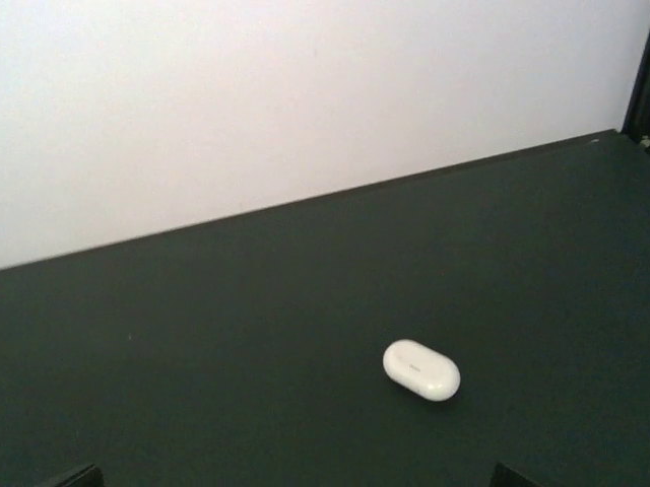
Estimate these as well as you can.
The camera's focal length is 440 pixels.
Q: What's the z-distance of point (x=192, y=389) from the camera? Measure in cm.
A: about 43.3 centimetres
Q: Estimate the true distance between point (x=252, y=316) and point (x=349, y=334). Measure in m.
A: about 0.115 metres
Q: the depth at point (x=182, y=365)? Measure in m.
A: about 0.456 metres
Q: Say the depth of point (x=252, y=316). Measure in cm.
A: about 49.0 centimetres
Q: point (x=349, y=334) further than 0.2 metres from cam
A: yep
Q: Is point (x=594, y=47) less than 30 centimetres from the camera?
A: nope
